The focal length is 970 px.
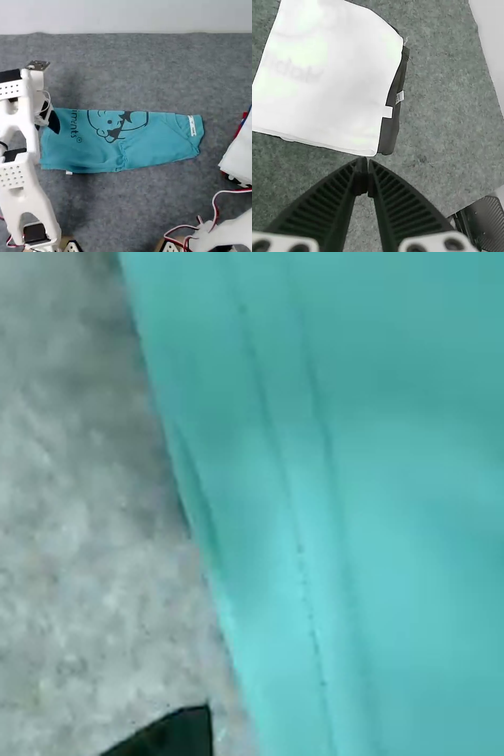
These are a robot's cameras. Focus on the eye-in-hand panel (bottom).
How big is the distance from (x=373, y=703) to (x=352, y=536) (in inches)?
1.10

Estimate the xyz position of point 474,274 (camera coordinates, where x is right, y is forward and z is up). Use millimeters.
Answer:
(28, 123, 29)

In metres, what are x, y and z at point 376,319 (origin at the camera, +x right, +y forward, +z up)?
(0.016, 0.125, 0.023)

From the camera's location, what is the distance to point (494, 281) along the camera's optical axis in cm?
12.2

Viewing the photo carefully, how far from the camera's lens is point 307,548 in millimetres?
131

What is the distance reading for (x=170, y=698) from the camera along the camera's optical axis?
0.151 metres

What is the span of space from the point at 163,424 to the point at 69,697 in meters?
0.047

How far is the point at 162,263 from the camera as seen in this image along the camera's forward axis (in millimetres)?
126

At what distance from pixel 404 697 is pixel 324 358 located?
0.049 meters

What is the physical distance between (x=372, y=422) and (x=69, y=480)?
0.043m

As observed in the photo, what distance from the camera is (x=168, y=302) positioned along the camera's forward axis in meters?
0.127

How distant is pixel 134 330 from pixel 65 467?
0.022m

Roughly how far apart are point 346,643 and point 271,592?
0.042ft

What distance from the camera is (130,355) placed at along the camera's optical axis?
0.428 ft

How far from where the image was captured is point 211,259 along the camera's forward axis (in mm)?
125

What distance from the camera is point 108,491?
0.137 meters

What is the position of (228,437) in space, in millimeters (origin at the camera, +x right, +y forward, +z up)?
(-3, 133, 9)

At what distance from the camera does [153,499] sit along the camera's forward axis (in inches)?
5.45
